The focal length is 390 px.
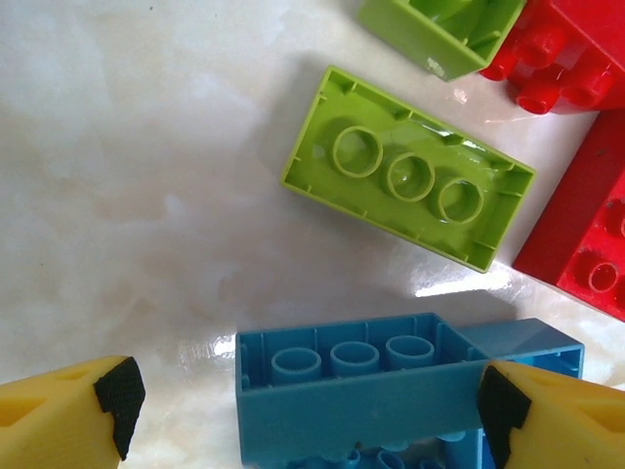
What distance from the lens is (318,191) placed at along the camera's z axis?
104 mm

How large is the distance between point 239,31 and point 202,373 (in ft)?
0.325

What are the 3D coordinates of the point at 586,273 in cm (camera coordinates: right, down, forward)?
(7.7, 1.0, 10.4)

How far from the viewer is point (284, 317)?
0.118 m

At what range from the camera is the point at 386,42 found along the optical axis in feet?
0.349

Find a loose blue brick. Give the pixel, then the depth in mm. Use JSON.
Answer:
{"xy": [361, 391], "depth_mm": 89}

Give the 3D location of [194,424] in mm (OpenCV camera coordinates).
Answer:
(-35, 59, 121)

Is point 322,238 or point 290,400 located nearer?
point 290,400

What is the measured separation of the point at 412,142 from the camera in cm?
10.5

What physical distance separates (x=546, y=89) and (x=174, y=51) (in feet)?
0.324

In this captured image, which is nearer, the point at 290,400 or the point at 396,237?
the point at 290,400

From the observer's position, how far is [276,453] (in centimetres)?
8.8

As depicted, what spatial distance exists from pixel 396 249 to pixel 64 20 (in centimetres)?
10.8

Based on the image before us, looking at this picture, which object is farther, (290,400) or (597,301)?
(597,301)

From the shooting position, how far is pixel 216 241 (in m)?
0.111

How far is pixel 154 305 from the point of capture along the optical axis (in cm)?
11.2

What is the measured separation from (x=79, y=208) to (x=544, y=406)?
11.8cm

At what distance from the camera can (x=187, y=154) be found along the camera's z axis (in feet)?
0.346
